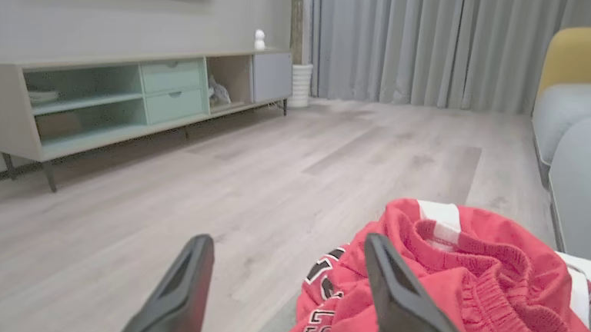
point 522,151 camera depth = 222 centimetres
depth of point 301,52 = 350 centimetres
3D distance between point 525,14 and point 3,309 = 382 centimetres
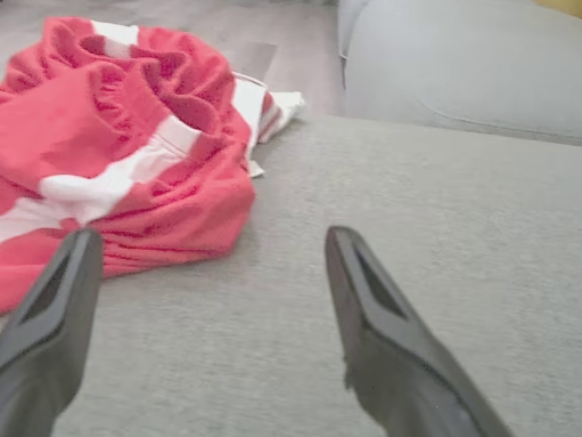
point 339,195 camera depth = 34 centimetres
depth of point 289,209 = 32 centimetres
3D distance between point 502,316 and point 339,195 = 12 centimetres
